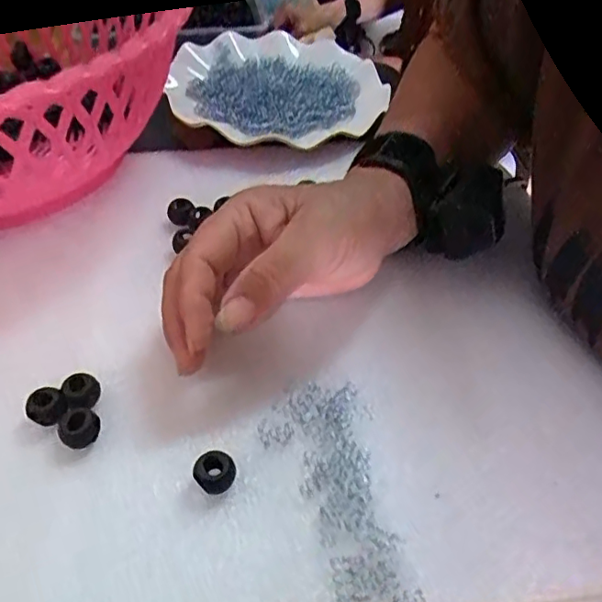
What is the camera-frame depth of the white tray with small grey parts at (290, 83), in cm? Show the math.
Opposite edges: (164, 86), (390, 100)
True span across the line of sight ~ 19.1 cm
Span in pixels = sqrt((390 - 164)**2 + (100 - 86)**2) = 226 px
Focal length ~ 560 px
Distance = focal length * true span / span in pixels = 560 * 19.1 / 226 = 47.3 cm
